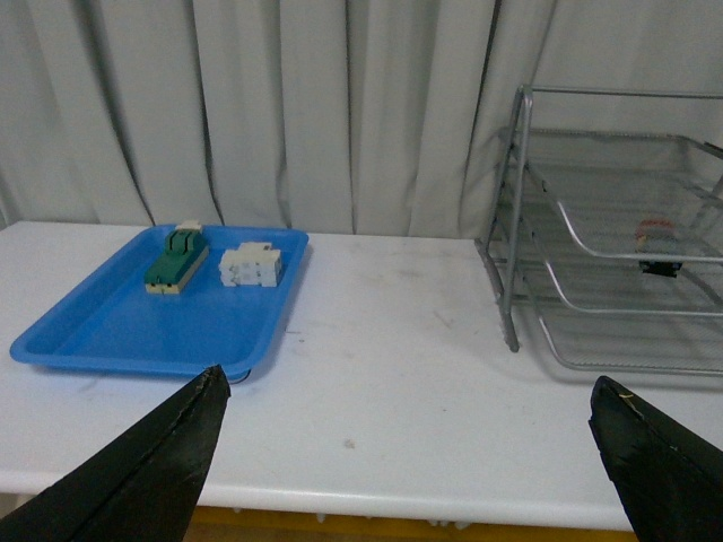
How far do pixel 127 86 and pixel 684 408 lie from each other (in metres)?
0.79

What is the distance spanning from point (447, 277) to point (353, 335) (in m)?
0.19

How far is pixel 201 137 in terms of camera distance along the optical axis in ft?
2.19

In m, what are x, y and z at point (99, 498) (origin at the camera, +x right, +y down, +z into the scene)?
(-0.037, 0.031, 0.063)

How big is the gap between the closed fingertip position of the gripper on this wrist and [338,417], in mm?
344

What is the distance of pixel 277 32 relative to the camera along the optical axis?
0.59 meters

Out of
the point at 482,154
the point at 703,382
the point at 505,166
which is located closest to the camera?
the point at 703,382

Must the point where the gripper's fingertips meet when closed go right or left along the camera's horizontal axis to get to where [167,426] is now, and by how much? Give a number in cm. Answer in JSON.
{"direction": "left", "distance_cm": 4.2}

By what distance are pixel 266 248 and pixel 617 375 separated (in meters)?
0.46

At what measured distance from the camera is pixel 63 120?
25.71 inches

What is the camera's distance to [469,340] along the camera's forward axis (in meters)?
0.53

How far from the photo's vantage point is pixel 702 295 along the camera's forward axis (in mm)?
596

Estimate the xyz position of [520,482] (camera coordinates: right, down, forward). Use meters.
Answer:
(0.132, 0.170, 0.371)

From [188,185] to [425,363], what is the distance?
47.1cm

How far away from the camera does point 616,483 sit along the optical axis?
0.09 m

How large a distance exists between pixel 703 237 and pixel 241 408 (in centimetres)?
60.2

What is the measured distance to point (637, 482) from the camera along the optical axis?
0.272ft

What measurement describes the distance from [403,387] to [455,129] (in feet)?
1.21

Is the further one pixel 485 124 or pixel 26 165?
pixel 26 165

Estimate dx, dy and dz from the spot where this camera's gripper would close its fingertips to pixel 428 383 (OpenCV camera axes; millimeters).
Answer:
(61, 88, 364)

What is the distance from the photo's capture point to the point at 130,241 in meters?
0.67

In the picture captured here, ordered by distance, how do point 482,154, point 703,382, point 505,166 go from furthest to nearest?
point 482,154 > point 505,166 > point 703,382

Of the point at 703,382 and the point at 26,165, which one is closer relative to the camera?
the point at 703,382

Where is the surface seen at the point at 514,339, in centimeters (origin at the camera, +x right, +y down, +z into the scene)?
(17.5, 7.1, 51.4)

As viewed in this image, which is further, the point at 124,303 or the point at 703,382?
the point at 124,303

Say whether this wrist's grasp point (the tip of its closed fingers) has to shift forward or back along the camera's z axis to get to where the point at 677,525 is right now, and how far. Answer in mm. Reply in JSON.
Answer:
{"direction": "back", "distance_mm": 27}

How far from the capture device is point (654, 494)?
79 millimetres
